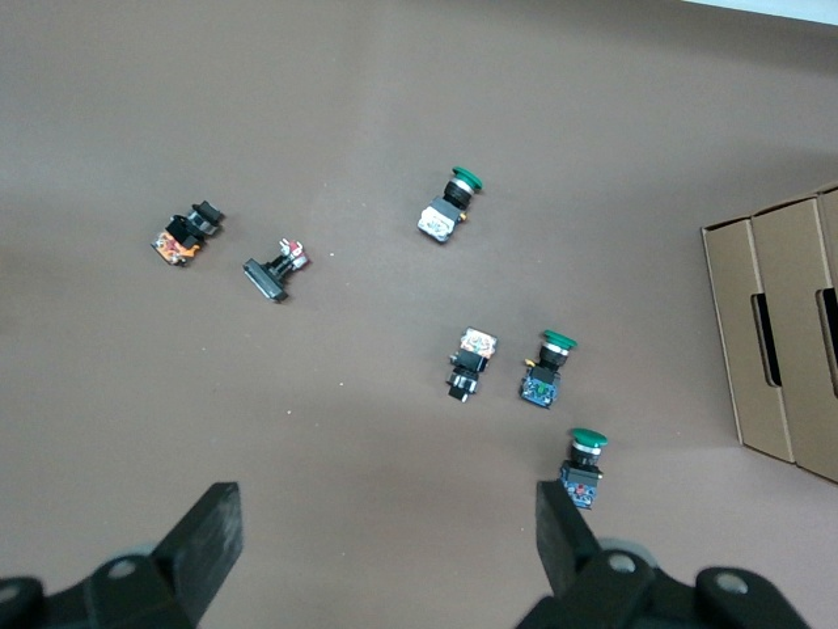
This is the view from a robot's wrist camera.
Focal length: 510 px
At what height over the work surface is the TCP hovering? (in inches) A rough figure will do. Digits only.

16

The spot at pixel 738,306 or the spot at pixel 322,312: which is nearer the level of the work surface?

spot at pixel 322,312

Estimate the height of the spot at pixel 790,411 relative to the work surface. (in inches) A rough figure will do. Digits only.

4

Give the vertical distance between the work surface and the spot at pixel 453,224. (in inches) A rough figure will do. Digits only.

1

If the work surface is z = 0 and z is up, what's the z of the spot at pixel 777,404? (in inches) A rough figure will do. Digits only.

3

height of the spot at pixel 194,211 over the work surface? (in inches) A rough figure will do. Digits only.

1

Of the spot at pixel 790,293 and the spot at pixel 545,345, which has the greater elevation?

spot at pixel 790,293

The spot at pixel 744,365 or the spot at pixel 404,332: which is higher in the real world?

spot at pixel 744,365

